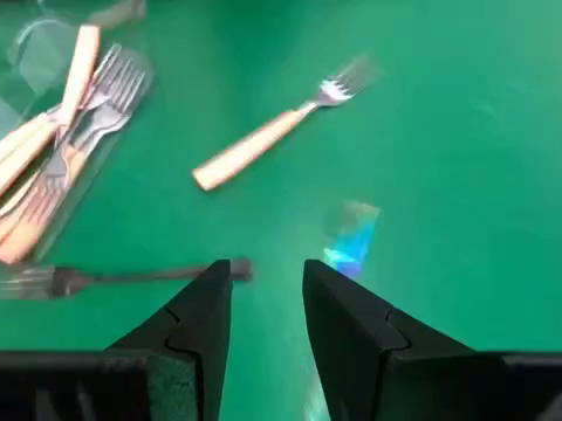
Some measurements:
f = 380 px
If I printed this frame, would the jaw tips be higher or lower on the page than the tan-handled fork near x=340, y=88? The jaw tips are lower in the frame.
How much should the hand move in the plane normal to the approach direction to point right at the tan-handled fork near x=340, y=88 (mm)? To line the gripper up with the tan-handled fork near x=340, y=88 in its own frame, it should move 96 mm to the right and 40 mm up.
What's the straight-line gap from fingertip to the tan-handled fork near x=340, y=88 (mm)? Measured at the fingertips, my distance to the tan-handled fork near x=340, y=88 is 300 mm.
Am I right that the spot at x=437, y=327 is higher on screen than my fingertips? No.
